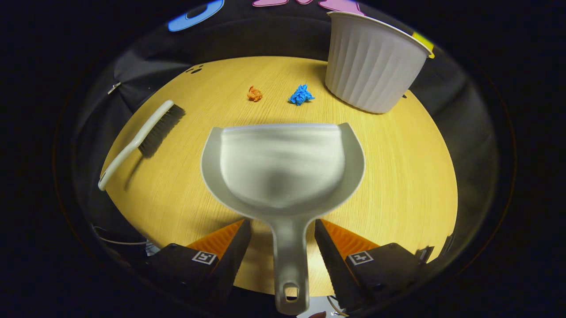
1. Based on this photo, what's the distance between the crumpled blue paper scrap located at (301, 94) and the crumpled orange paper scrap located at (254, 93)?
3.8 inches.
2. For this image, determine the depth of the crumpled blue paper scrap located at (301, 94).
9.4 inches.
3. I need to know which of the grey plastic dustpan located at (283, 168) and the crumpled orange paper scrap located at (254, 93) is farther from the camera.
The crumpled orange paper scrap.
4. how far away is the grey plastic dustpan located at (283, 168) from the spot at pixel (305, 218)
3.2 inches.
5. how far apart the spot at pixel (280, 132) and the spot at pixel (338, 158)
3.6 inches.
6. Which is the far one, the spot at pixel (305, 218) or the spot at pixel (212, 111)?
The spot at pixel (212, 111).
